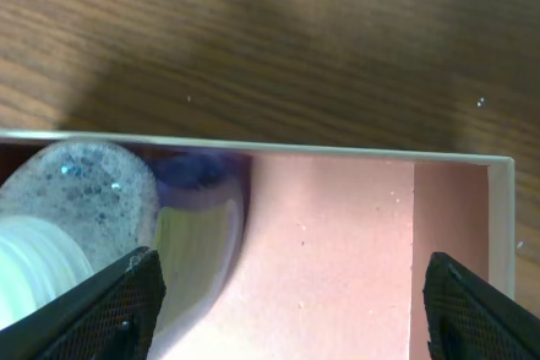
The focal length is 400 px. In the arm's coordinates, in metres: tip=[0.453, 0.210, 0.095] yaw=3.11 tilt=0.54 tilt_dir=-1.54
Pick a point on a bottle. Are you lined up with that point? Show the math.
Bottle: at (71, 207)
Going straight down, the gripper lands at: (296, 231)
Gap right in the image ≈ -0.060 m
Gap up in the image ≈ 0.016 m
Image right, in the arm's axes = (cos(yaw), sin(yaw)) = (cos(3.11), sin(3.11)) = (-1.000, 0.032)
Image up, in the arm's axes = (-sin(yaw), cos(yaw)) = (-0.032, -1.000)
Move = gap right · image right + gap up · image up = -0.060 · (-1.000, 0.032) + 0.016 · (-0.032, -1.000) = (0.059, -0.018) m
Goal = tip + move = (0.453, 0.210) + (0.059, -0.018) = (0.512, 0.192) m
Distance to move = √(0.059² + (-0.018)²) = 0.062 m
Lined up (within 0.02 m)? 0.062 ≥ 0.02, so no
